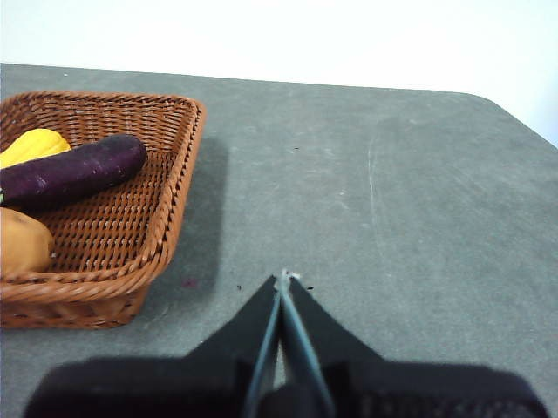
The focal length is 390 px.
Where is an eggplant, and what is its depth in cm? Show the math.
Location: (64, 178)
Edges: (65, 152), (79, 198)
Apparent size = √((79 - 65)² + (198 - 152)²) = 48 px
Real size ≈ 3.8 cm
Depth = focal length · real size / apparent size = 390 · 3.8 / 48 = 30.9 cm
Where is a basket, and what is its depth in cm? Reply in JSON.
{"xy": [117, 235], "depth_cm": 30.9}
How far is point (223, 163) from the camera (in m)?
0.446
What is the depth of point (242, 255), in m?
0.321
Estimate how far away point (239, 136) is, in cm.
51.0
